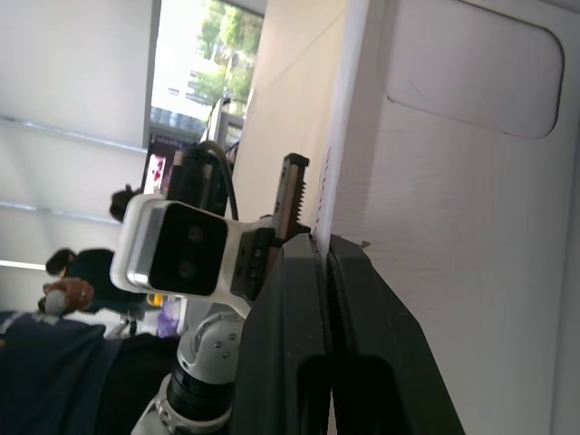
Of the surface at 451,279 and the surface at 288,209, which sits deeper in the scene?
The surface at 288,209.
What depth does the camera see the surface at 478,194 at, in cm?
Around 12.8 centimetres.
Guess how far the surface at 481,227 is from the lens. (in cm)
Around 12.6 centimetres.
